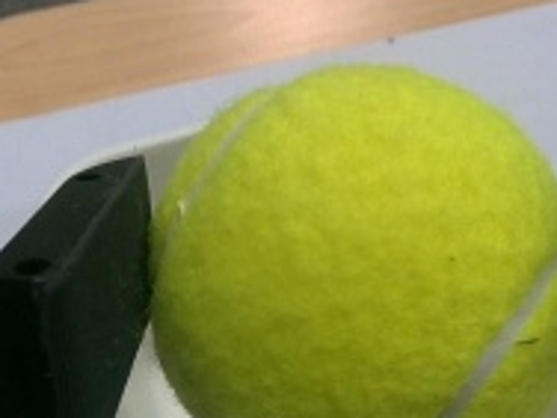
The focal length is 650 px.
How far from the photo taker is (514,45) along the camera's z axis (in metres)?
0.31

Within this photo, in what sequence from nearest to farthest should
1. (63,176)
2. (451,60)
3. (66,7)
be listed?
(63,176) → (451,60) → (66,7)

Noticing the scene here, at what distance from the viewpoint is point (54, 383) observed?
0.257ft

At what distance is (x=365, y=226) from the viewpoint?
85 millimetres

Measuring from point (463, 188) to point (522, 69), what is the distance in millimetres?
238

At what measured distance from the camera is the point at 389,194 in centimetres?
8.6

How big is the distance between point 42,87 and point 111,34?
48 mm

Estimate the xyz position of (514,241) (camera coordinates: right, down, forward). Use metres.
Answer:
(0.033, 0.005, 0.089)

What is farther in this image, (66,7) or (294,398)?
(66,7)

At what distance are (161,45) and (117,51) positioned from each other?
0.02m

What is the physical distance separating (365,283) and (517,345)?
0.92 inches

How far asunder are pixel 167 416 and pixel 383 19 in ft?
0.80

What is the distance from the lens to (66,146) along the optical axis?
28.9cm

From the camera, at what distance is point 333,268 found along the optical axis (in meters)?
0.09

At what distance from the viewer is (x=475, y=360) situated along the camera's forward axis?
0.278 ft

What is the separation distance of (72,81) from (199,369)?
277 mm

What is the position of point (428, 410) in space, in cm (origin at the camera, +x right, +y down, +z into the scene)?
(2.0, 2.8, 8.5)

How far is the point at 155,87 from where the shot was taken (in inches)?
13.24

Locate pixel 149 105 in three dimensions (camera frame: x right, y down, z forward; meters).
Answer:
(-0.058, -0.046, 0.300)

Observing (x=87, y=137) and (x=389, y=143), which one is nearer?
(x=389, y=143)

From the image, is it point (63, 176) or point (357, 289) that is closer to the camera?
point (357, 289)

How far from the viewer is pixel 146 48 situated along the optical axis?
0.35 metres

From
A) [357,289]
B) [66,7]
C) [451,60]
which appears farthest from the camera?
[66,7]
